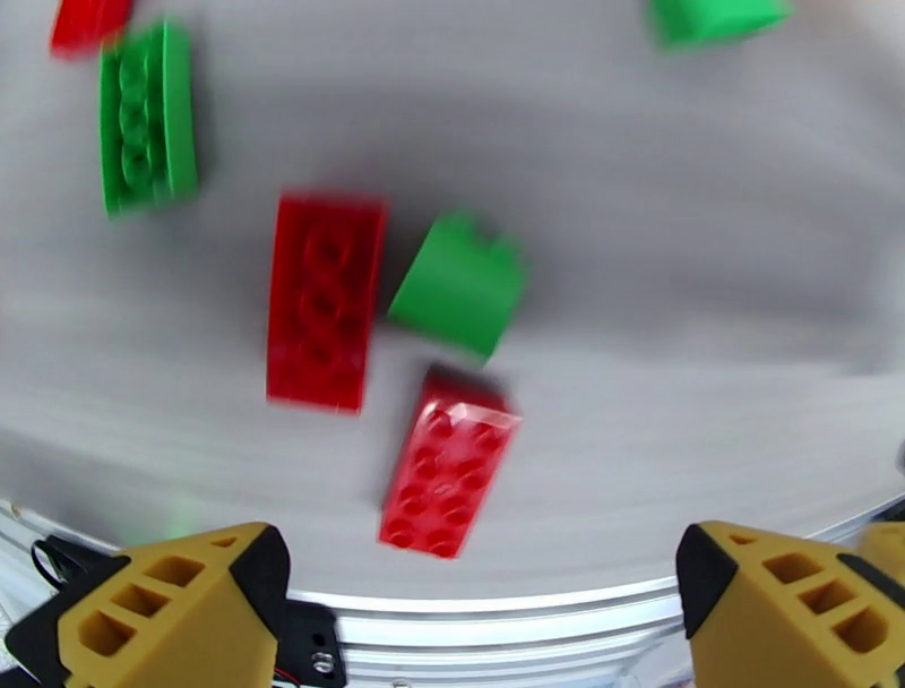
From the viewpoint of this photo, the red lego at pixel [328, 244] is 130 millimeters away.
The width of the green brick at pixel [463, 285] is 30 millimeters.
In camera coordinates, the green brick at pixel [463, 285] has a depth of 129 millimeters.
